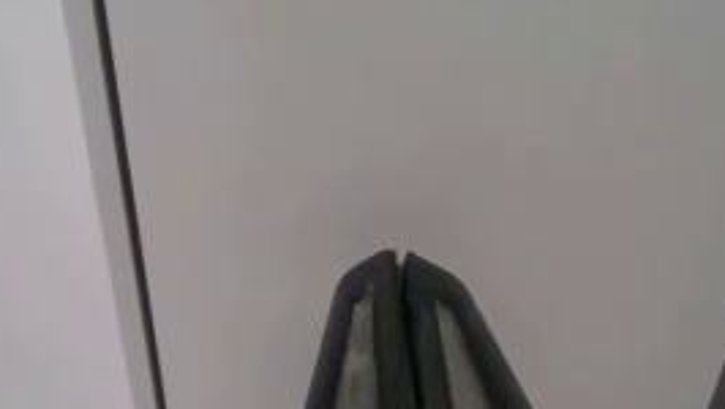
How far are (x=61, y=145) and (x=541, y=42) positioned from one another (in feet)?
1.255

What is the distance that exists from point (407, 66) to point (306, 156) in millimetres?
43

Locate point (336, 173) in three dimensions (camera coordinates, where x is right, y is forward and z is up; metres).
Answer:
(-0.009, 0.302, 0.010)

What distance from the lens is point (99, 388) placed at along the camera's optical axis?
0.682 meters

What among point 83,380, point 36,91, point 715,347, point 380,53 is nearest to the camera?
point 380,53

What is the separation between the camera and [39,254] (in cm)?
61.9

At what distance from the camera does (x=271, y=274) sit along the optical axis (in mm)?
317

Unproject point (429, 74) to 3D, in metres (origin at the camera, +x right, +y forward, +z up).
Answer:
(0.020, 0.291, 0.040)

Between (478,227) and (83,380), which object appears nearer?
(478,227)

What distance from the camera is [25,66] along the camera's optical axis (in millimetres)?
554

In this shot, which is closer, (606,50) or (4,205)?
(606,50)

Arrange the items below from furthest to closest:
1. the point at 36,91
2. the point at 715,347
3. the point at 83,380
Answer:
1. the point at 83,380
2. the point at 36,91
3. the point at 715,347

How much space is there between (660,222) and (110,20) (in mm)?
205

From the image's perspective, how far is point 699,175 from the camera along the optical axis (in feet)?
1.080

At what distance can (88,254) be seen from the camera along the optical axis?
62.0 cm

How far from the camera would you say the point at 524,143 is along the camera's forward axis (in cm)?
31.0

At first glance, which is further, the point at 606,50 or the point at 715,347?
the point at 715,347

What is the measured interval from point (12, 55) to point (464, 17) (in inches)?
14.30

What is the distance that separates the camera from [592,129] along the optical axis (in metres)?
0.312

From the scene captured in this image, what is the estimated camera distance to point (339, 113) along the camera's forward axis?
0.292m

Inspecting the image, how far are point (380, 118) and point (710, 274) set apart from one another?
153 mm

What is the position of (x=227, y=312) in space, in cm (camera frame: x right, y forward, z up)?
(-5.0, 32.2, -3.9)

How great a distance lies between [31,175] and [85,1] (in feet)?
1.194
